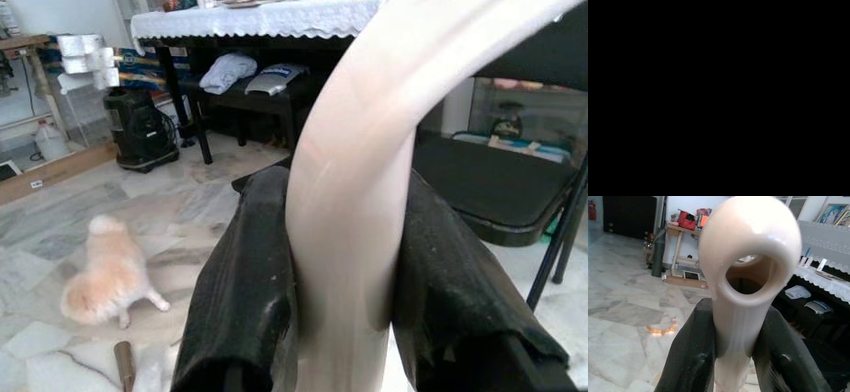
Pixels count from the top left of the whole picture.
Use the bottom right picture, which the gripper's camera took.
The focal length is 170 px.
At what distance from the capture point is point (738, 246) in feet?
0.187

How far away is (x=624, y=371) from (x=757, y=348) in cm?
110.0

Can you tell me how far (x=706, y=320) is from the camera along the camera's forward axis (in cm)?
6.9

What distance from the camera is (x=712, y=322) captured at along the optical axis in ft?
0.227

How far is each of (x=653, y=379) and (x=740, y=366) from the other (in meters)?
1.040

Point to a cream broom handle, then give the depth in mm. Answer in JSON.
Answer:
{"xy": [747, 265], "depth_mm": 63}

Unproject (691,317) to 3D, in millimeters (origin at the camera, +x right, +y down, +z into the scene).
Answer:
(-13, 11, 72)

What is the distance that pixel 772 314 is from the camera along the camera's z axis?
0.238 feet

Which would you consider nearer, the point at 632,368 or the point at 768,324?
the point at 768,324

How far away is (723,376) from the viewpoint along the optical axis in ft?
0.321

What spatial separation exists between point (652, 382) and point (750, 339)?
1.055 m

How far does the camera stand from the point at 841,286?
136.7 cm

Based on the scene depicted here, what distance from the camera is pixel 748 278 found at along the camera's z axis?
0.063 metres

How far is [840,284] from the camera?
1372 mm

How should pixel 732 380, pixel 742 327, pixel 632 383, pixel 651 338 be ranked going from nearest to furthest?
pixel 742 327 < pixel 732 380 < pixel 632 383 < pixel 651 338

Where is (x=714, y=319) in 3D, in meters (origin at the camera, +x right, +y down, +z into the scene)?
(-0.003, 0.011, 0.067)

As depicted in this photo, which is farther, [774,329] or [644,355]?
[644,355]

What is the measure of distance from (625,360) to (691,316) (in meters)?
1.130
